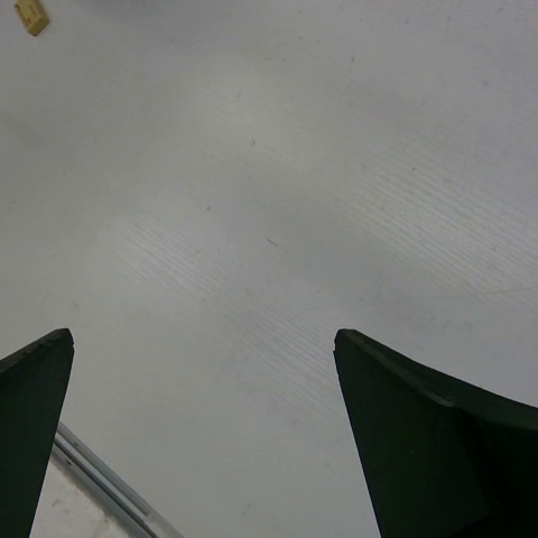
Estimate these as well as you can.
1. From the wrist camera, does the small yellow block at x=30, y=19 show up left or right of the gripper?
left
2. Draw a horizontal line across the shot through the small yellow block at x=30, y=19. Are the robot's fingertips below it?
yes
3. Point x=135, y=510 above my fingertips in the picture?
no
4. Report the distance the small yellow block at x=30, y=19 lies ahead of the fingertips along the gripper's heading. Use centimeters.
38.1 centimeters
